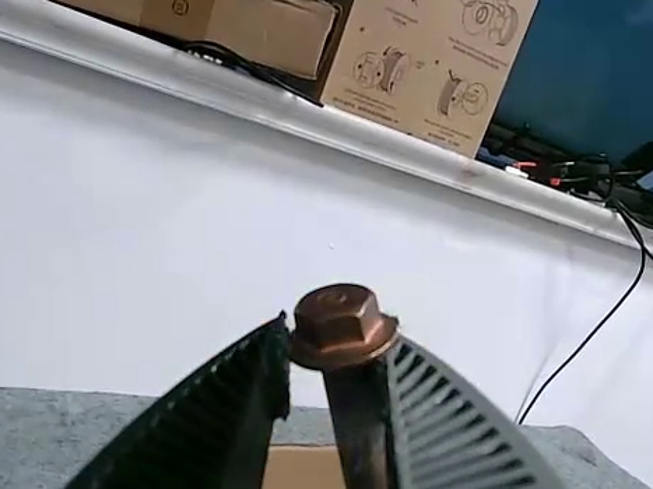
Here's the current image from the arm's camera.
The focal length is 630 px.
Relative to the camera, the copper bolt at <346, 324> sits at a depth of 112 mm.
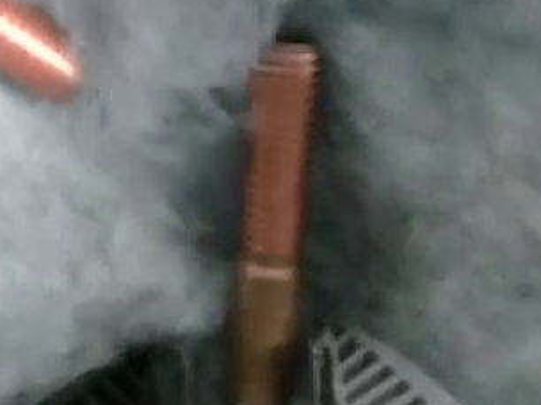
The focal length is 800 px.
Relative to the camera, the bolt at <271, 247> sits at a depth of 111 mm.
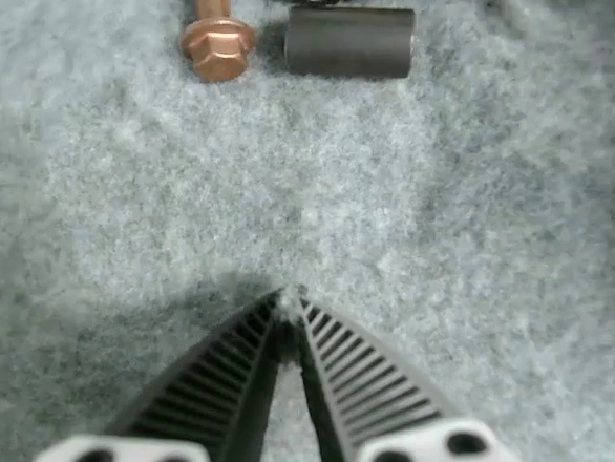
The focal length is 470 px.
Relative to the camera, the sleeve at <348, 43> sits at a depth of 136 mm.
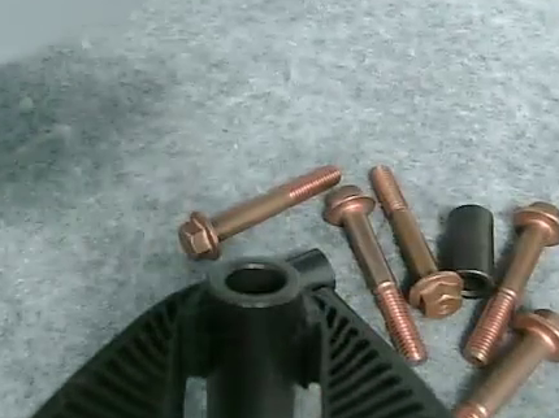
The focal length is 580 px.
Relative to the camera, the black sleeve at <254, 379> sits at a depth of 118 mm.
